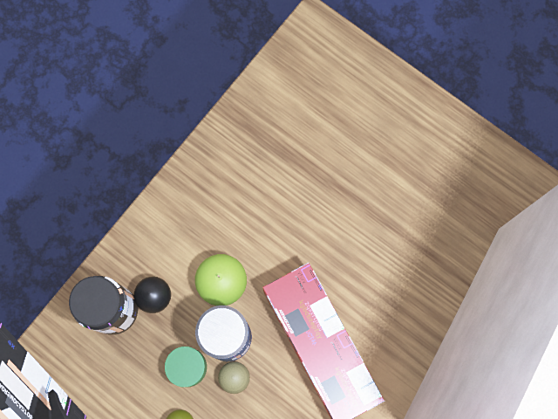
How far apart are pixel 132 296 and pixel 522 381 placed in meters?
0.624

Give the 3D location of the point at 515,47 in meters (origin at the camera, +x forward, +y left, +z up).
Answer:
(1.974, -0.554, 0.379)

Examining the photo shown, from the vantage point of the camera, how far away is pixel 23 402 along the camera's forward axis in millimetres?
904

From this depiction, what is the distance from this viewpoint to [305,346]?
1.092 metres

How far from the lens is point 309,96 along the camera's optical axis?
1.239 m

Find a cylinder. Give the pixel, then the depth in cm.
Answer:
[186, 367], 112.4 cm

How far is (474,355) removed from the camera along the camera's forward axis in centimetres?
89.4

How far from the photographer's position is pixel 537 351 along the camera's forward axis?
26.05 inches

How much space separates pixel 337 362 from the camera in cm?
108.8

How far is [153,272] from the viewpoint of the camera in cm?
118.7

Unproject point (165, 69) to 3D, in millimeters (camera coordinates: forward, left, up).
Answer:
(1970, 266, 327)

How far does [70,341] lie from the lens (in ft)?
3.831

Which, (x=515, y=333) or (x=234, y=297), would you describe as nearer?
(x=515, y=333)

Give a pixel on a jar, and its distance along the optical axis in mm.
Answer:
(103, 305), 1050 mm

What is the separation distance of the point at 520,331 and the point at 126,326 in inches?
22.60

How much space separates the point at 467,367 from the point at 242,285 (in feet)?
1.151

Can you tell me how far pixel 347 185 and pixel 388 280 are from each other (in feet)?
0.485

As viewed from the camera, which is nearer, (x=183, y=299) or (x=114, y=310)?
(x=114, y=310)

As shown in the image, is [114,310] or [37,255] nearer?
[114,310]
